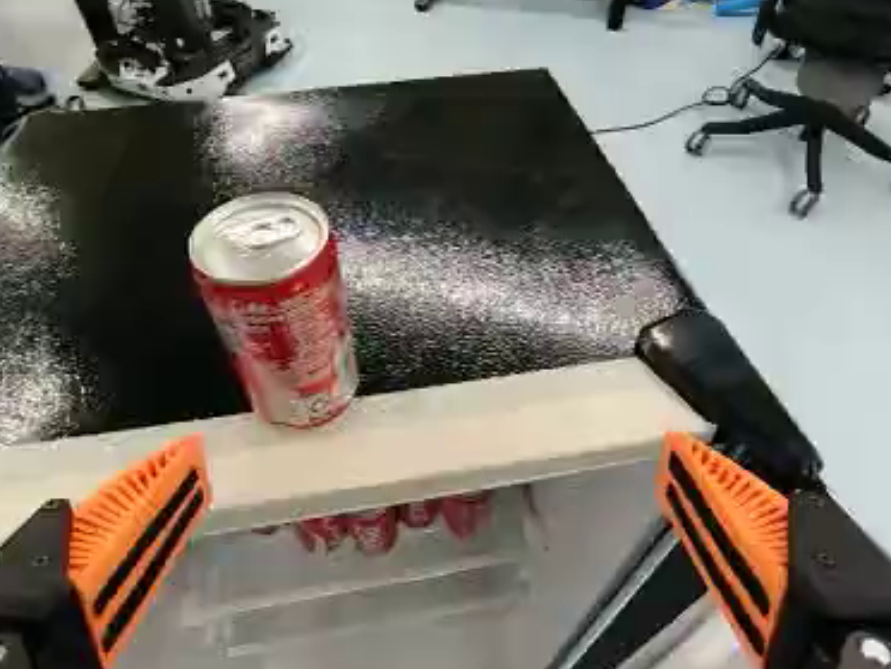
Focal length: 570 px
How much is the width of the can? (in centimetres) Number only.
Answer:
5.5
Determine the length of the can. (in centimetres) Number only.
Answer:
11.0
